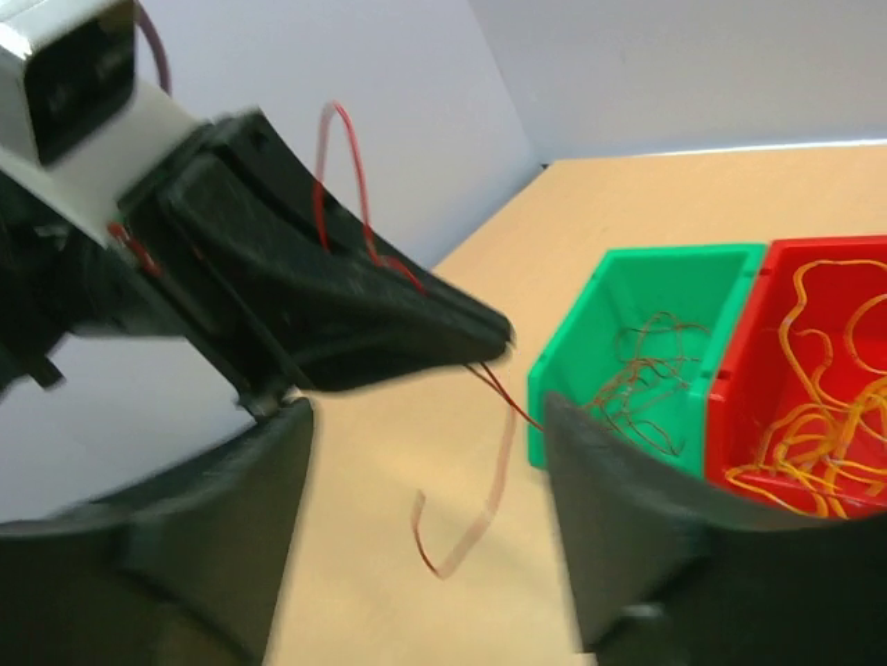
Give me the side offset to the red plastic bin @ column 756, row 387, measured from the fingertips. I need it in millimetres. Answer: Right 188 millimetres.
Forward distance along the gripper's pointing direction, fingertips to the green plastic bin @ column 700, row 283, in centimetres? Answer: 20.7 centimetres.
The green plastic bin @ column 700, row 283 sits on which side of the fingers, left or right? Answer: Right.
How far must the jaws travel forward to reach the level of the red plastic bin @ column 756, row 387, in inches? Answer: 3.9 inches.
